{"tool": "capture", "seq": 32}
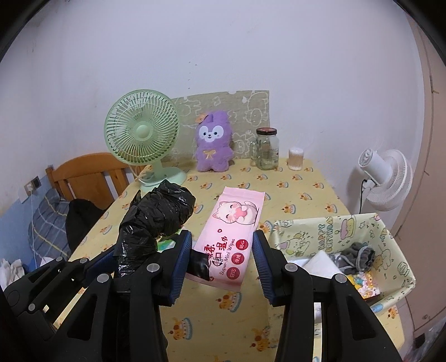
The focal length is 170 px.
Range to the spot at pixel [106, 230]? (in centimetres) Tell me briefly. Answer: Roughly 39 cm.
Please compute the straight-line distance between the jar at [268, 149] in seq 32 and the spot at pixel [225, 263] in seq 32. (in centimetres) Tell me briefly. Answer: Around 52 cm.
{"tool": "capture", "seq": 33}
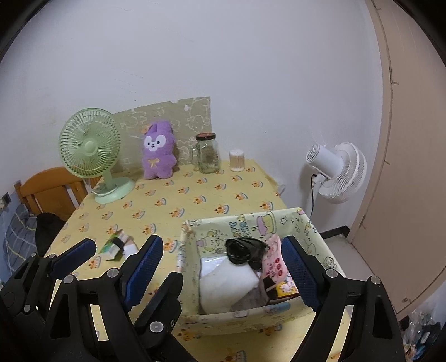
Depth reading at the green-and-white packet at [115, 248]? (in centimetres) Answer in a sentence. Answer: I'd say 30 cm.
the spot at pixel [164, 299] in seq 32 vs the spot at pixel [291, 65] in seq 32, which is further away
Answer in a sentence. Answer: The more distant is the spot at pixel [291, 65] in seq 32.
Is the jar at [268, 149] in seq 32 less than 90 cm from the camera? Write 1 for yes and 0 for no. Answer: 1
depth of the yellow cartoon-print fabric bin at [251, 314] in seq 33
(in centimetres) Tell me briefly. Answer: Maybe 13 cm.
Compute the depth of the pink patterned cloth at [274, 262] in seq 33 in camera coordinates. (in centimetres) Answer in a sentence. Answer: I'd say 22 cm.
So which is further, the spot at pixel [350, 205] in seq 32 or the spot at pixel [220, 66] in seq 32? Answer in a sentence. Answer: The spot at pixel [350, 205] in seq 32 is farther.
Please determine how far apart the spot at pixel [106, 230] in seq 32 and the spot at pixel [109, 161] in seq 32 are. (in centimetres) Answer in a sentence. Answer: It's about 50 cm.
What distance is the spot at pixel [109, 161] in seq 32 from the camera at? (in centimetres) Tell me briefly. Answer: Somewhere near 73 cm.
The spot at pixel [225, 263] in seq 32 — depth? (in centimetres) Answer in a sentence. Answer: It's 11 cm away.
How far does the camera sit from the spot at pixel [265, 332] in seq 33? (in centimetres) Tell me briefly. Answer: Roughly 18 cm from the viewpoint.
